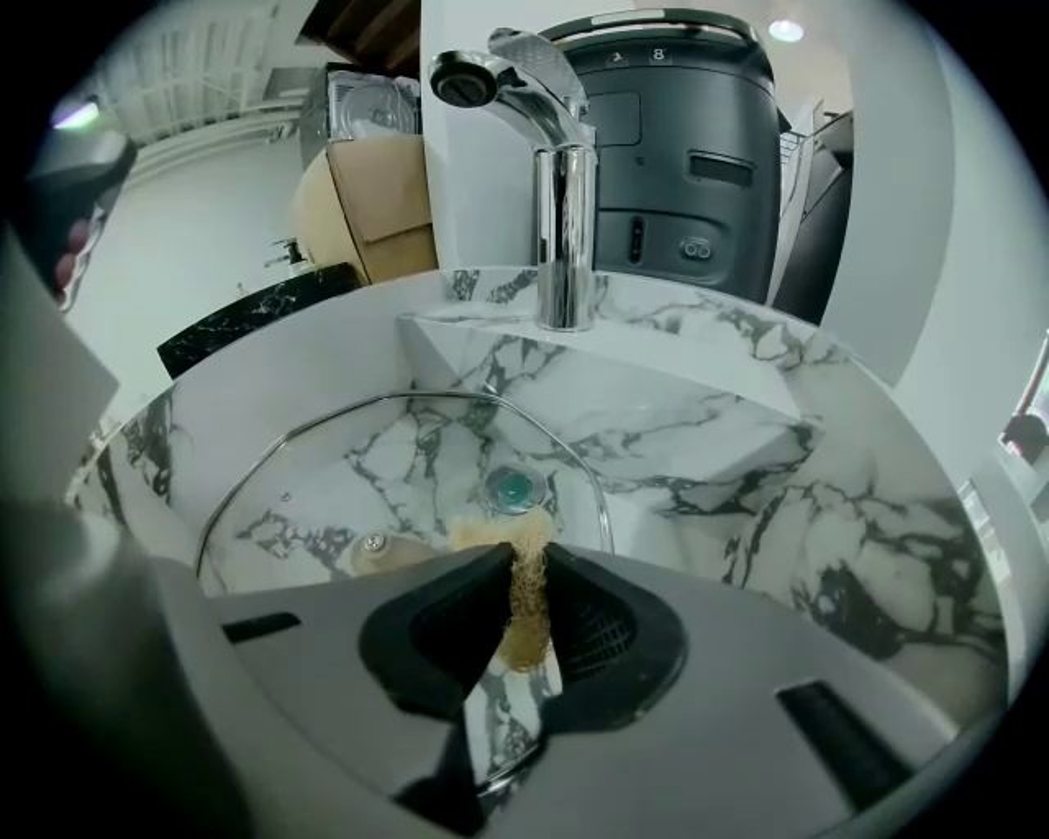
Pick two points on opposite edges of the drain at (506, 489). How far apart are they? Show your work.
Physical size ≈ 5.8 cm
Edges: (484, 489), (546, 489)
Size in the image = 546 − 484 = 62 px
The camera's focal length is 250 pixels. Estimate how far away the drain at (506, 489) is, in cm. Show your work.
Distance from the camera = focal length × physical size ÷ size in the image = 250 × 5.8 ÷ 62 = 23.4 cm
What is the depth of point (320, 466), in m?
0.234
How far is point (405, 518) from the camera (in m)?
0.199
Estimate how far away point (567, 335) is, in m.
0.179
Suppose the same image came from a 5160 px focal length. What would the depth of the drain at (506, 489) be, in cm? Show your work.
Distance from the camera = focal length × physical size ÷ size in the image = 5160 × 5.8 ÷ 62 = 482.7 cm
